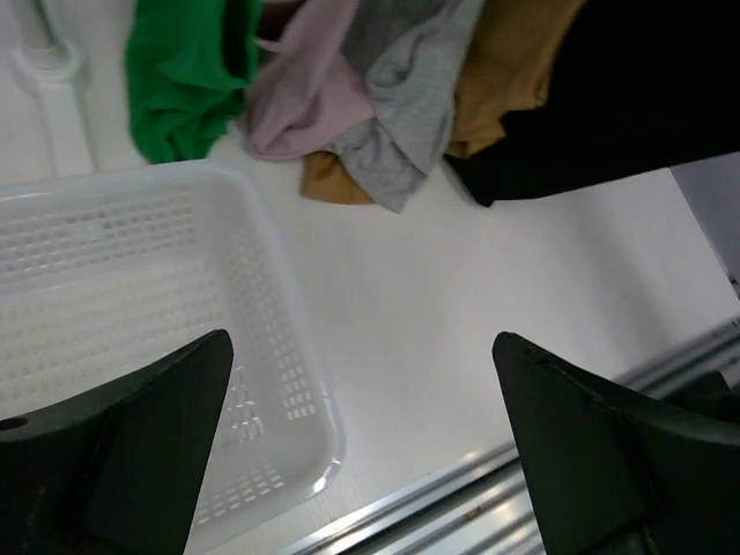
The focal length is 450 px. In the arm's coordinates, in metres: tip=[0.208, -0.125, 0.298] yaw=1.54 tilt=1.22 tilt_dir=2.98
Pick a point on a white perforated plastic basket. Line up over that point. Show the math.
White perforated plastic basket: at (290, 382)
Spot straight below the gripper: (265, 399)
Error right in the image ≈ 0.013 m
Error up in the image ≈ 0.010 m
Image right, in the arm's axes = (cos(yaw), sin(yaw)) = (cos(1.54), sin(1.54)) = (0.031, 1.000)
Image up, in the arm's axes = (-sin(yaw), cos(yaw)) = (-1.000, 0.031)
Move = error right × image right + error up × image up = 0.013 × (0.031, 1.000) + 0.010 × (-1.000, 0.031) = (-0.010, 0.013) m
New position = tip + move = (0.208, -0.125) + (-0.010, 0.013) = (0.198, -0.112) m
Length of the move = √((-0.010)² + 0.013²) = 0.016 m
Lined up to begin with (within 0.02 m)? 0.016 < 0.02, so yes
